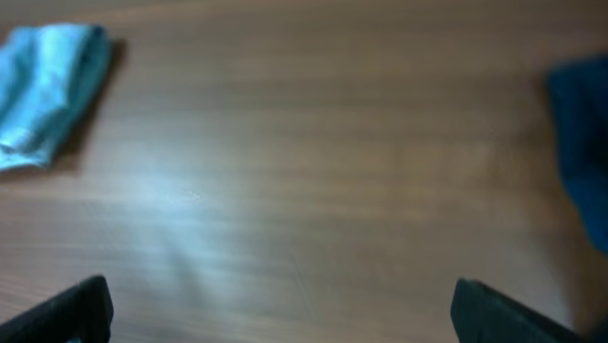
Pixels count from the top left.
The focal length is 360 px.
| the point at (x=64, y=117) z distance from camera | 54.9 centimeters |
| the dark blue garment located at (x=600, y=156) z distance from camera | 37.2 centimeters |
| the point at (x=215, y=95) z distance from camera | 54.8 centimeters |
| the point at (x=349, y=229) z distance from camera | 43.6 centimeters |
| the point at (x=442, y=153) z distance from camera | 44.5 centimeters |
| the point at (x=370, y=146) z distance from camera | 46.7 centimeters |
